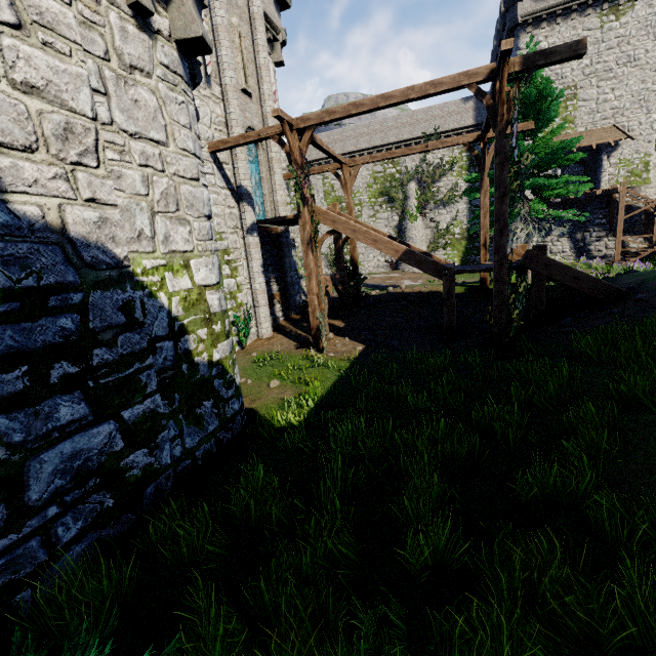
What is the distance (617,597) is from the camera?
269 centimetres

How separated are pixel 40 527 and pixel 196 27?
7427 mm

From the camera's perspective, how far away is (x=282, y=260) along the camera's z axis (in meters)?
16.6

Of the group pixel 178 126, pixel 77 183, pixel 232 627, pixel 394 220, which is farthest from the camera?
pixel 394 220

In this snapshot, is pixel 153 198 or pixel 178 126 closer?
pixel 153 198

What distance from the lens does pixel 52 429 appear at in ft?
12.3

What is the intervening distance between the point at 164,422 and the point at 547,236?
35.1m

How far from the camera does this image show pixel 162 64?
5.25m

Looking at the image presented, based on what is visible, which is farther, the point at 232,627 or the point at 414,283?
the point at 414,283

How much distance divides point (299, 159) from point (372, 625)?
11617mm

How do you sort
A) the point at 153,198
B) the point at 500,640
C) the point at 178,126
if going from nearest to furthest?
the point at 500,640, the point at 153,198, the point at 178,126

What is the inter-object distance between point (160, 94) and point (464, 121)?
35365 mm

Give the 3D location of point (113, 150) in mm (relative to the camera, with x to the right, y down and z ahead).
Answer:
(-2923, -2421, 4465)

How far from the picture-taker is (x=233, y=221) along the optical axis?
43.7ft

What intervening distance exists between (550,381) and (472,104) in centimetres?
3481

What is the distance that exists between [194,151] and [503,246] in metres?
8.29

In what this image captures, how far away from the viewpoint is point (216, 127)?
1248cm

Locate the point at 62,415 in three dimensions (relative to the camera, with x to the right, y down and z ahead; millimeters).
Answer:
(-3112, 1025, 3838)

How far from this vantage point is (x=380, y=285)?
27766 millimetres

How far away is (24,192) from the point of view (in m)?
3.53

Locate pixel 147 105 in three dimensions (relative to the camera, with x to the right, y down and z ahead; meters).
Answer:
(-2.74, -3.38, 4.97)

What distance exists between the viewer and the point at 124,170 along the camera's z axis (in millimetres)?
4613

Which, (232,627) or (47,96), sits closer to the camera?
(232,627)
